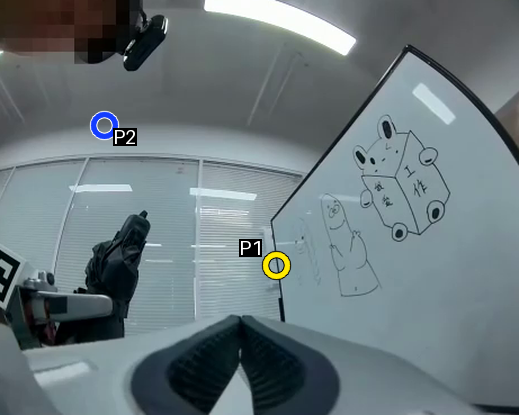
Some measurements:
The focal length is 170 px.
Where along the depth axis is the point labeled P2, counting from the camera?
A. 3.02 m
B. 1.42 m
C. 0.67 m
B
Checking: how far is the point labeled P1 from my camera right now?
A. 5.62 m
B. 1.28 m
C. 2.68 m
B
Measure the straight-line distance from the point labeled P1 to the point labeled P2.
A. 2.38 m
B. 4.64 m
A
